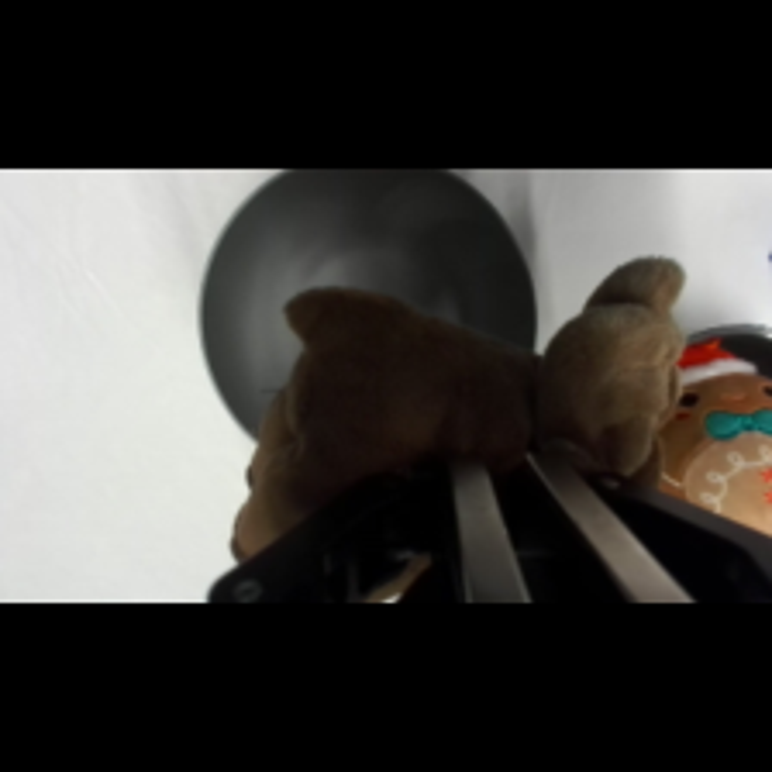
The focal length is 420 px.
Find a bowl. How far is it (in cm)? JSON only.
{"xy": [346, 260], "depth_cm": 26.1}
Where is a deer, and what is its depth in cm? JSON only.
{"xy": [404, 404], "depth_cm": 12.0}
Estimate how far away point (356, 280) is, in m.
0.265
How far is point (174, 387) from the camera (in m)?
0.286
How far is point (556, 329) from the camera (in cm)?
27.9
